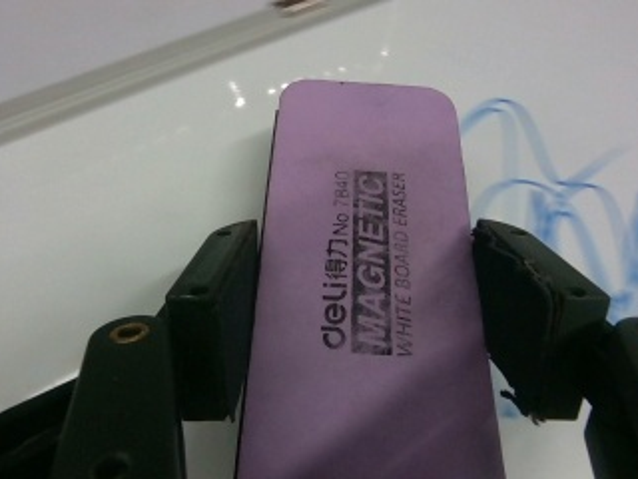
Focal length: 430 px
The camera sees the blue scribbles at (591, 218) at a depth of 0.14 meters.
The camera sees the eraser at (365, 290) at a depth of 0.09 meters.
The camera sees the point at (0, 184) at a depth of 0.14 meters.
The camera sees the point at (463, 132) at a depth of 0.16 meters.
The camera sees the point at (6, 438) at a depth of 0.06 meters.
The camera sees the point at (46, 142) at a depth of 0.15 meters.
